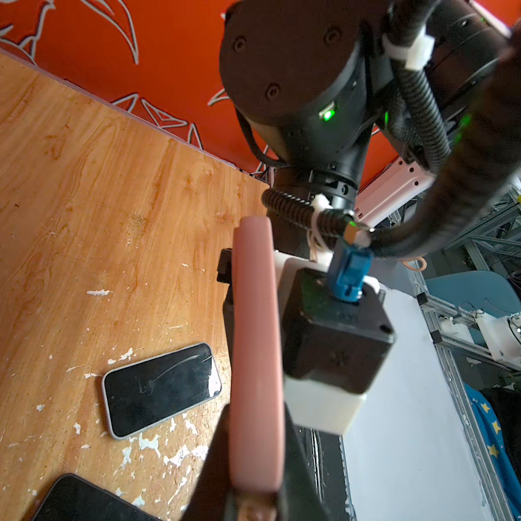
Which is less likely to get stuck when fed through a small hole, the pink case near (258, 417) or the phone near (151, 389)? Return JSON.
Answer:
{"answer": "the pink case"}
If each had a box made to fit it snugly and you swapped their boxes, which would rattle around loosely, the phone or the pink case near (258, 417)? Return JSON.
Answer:
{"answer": "the pink case"}
